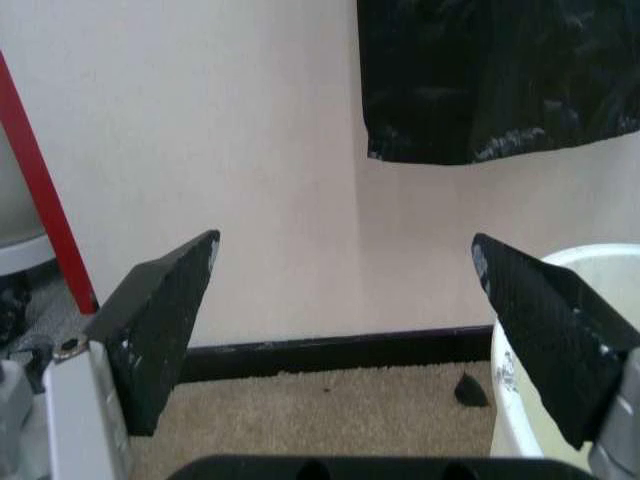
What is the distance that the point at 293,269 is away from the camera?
469 mm

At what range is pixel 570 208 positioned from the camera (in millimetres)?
434

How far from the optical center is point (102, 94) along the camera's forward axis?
0.373 m

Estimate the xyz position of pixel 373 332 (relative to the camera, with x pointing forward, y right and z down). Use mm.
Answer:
(516, 89, 107)

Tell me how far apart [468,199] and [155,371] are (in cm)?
42.8

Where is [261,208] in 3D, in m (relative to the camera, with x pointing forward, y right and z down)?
(0.432, -0.075, -0.034)

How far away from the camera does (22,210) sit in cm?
66.6

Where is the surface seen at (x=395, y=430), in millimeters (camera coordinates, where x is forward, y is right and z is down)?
(464, 112, 202)

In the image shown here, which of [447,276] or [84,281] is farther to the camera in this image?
[84,281]

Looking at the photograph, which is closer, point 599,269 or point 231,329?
point 599,269

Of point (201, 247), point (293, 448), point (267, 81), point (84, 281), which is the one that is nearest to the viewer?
point (201, 247)

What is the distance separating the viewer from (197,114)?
1.259 ft

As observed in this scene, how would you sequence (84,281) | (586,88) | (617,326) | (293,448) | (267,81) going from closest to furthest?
1. (617,326)
2. (586,88)
3. (267,81)
4. (293,448)
5. (84,281)

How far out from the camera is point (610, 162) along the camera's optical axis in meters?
0.410

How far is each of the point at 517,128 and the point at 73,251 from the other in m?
0.706

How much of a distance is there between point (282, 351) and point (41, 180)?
1.512 ft

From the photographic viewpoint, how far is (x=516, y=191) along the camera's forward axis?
0.425m

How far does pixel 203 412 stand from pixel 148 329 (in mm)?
478

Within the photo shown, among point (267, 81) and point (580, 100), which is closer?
point (580, 100)

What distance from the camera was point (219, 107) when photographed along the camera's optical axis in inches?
15.01

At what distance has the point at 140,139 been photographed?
0.394 metres

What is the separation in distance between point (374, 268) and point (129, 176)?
341 millimetres

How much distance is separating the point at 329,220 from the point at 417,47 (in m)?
0.221
